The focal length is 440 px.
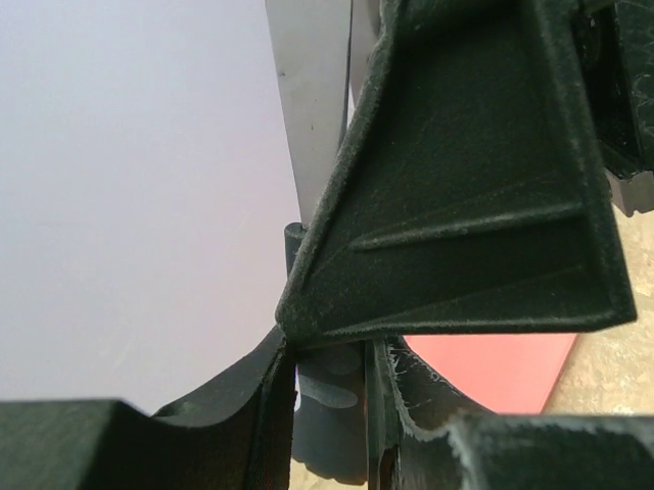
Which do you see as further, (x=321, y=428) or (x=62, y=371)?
(x=62, y=371)

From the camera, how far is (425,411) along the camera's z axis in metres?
0.07

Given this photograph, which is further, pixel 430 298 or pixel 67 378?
pixel 67 378

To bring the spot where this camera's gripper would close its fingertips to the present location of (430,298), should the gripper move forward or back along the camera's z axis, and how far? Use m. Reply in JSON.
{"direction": "back", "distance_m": 0.053}

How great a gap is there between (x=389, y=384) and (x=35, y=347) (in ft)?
1.79

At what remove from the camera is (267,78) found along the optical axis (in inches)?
27.56

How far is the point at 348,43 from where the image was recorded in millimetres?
105

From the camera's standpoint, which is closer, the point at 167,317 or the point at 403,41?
the point at 403,41

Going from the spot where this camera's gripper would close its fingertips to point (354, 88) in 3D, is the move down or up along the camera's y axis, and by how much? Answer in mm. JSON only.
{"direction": "up", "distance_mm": 68}

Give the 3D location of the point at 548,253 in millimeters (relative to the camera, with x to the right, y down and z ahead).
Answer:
(42, 2, 81)

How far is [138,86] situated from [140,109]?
3.0 centimetres

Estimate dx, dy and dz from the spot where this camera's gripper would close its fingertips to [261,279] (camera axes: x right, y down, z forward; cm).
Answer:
(-10.4, 2.6, 53.3)

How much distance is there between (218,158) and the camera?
646mm

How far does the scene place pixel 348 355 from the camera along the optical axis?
12.5 cm

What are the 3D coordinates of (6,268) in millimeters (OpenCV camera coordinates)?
(-341, 26, 496)

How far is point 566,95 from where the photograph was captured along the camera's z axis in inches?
2.47

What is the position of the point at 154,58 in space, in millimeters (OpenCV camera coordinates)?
(-223, -243, 593)

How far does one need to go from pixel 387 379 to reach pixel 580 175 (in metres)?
0.05

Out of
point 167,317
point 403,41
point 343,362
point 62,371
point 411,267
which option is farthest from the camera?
point 167,317

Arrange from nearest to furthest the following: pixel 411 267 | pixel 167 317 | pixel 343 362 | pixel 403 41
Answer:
pixel 403 41
pixel 411 267
pixel 343 362
pixel 167 317

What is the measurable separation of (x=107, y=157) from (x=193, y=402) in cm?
55.3

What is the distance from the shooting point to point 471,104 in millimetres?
75

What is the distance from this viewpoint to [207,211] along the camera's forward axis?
63.6 centimetres

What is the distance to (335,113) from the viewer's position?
0.11 meters

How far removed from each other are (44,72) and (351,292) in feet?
1.84

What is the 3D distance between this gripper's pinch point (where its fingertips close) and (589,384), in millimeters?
424

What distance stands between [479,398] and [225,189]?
0.45 metres
